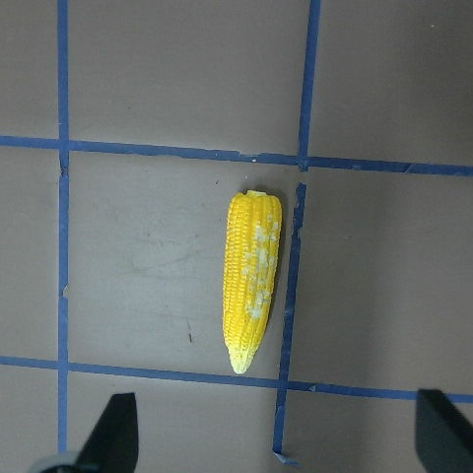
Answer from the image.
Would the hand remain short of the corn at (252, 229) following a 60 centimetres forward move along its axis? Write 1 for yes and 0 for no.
0
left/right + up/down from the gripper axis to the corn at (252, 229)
right 0.2 centimetres, then up 3.8 centimetres
